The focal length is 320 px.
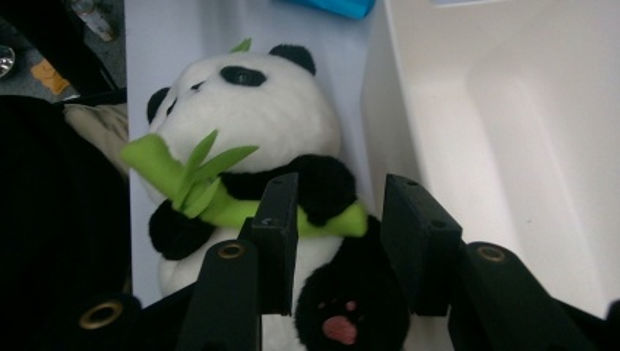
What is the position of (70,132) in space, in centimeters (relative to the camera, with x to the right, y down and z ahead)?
(-28.9, -5.2, 38.1)

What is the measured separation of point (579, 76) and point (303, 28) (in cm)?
24.6

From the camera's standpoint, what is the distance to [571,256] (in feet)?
0.83

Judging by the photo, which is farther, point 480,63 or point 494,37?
point 480,63

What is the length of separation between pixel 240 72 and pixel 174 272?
0.404 ft

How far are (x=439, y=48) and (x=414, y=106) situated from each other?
0.05 meters

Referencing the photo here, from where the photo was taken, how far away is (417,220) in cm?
7.7

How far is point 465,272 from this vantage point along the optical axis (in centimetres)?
6.6

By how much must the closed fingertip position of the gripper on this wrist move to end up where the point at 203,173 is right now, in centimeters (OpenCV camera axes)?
(-5.8, -0.8, 3.6)

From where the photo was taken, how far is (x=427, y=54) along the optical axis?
272mm

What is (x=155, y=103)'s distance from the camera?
0.24 m

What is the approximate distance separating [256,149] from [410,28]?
0.509 feet

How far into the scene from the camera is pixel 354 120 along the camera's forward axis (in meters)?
0.29

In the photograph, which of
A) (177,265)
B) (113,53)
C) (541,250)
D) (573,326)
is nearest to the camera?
(573,326)

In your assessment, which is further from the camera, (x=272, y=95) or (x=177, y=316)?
(x=272, y=95)

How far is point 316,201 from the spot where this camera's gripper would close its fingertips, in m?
0.04

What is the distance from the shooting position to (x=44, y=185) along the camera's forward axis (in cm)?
32.4

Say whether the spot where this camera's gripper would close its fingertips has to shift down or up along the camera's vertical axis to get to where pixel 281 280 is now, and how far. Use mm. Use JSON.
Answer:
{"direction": "down", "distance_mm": 18}

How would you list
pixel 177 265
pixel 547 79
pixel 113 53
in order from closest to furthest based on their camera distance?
pixel 177 265, pixel 547 79, pixel 113 53

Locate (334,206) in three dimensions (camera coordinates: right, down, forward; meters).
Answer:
(0.012, 0.015, 0.153)

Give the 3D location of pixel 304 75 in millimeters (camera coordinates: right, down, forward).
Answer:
(-3, -67, 212)

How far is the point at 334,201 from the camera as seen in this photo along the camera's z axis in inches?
6.07

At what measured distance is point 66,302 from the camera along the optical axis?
316 millimetres

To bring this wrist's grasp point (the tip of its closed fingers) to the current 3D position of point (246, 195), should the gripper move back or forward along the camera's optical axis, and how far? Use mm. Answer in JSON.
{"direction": "forward", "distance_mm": 56}

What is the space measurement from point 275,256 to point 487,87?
0.992ft

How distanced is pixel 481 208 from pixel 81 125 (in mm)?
456
